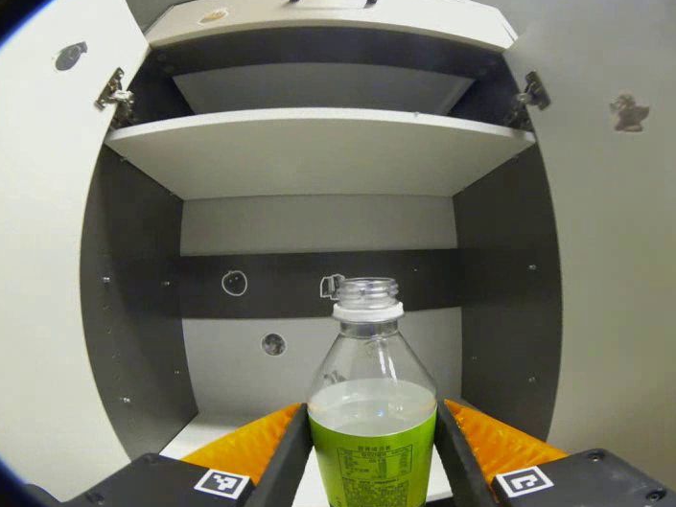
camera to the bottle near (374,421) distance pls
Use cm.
It's roughly 10.6 cm from the lens.

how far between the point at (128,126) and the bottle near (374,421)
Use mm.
I'd say 406 mm.

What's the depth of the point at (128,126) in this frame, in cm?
It's roughly 27.6 cm from the lens.

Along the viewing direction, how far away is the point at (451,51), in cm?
The point at (451,51) sits about 31.0 cm away.

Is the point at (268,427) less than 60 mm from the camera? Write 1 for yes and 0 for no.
0

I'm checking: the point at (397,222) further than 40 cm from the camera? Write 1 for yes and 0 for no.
1

